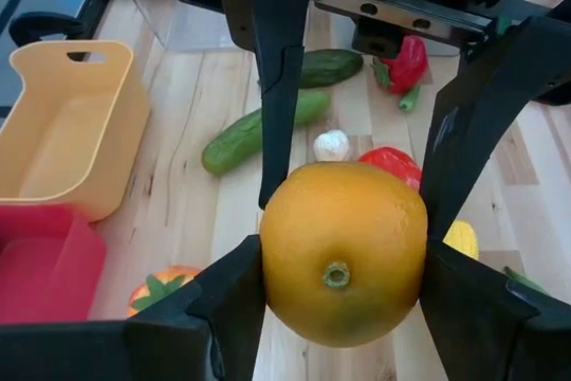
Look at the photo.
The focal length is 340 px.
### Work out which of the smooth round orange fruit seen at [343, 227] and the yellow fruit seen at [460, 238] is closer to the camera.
The smooth round orange fruit

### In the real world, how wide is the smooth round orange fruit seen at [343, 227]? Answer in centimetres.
About 4.3 cm

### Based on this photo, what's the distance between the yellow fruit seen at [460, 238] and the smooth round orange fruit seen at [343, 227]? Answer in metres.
About 0.260 m

